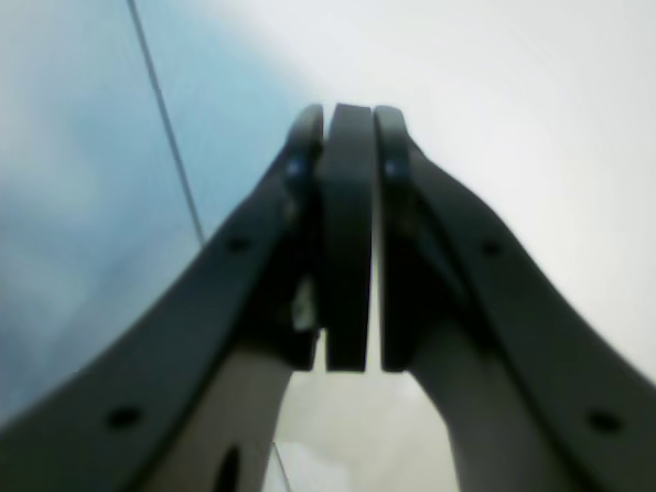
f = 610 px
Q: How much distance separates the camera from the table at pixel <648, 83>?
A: I'd estimate 185 millimeters.
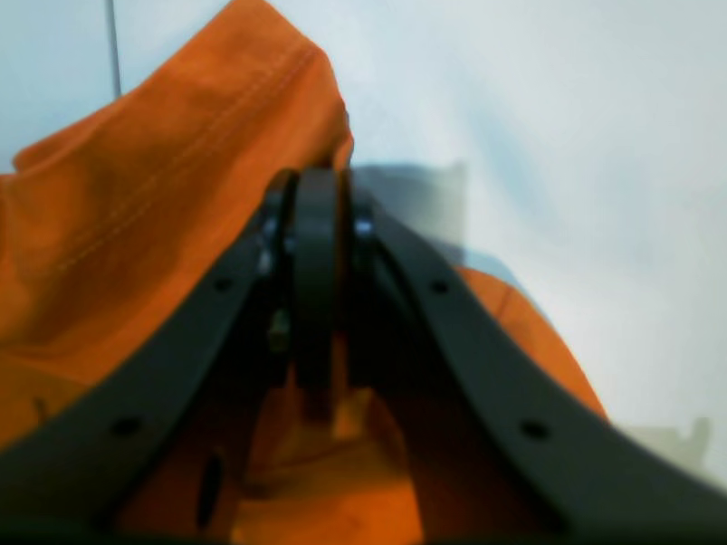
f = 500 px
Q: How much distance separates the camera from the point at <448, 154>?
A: I'd estimate 118 millimeters.
